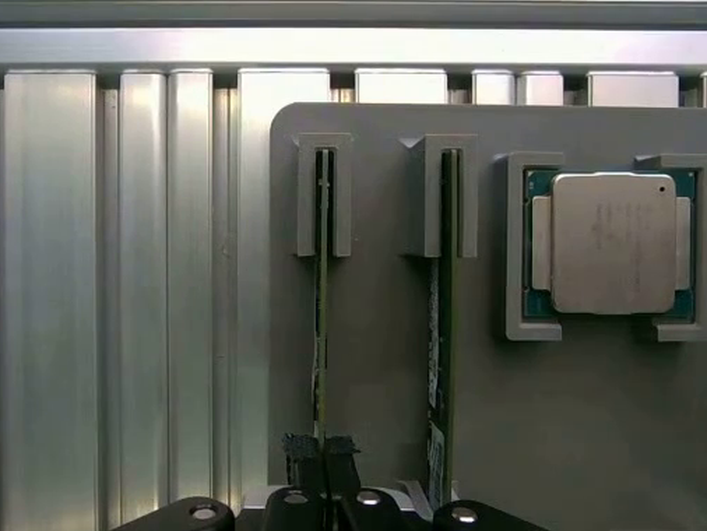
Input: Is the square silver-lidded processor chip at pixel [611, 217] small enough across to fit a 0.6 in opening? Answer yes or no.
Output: no
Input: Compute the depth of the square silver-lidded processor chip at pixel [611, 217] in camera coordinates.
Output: I'd estimate 6.5 in.
